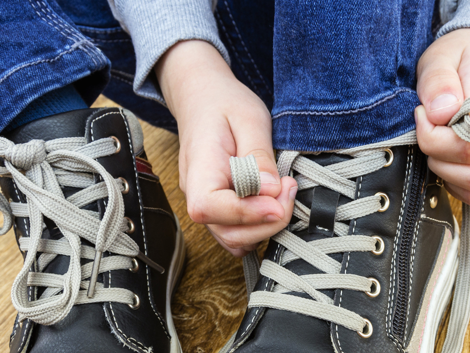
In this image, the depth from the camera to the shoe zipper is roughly 23 centimetres.
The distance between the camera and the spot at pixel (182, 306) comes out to 29 centimetres.
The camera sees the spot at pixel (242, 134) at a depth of 23 centimetres.
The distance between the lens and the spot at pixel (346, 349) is 21 centimetres.
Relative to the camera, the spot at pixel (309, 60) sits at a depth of 22 centimetres.
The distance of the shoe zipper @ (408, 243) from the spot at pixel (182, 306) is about 12 centimetres.
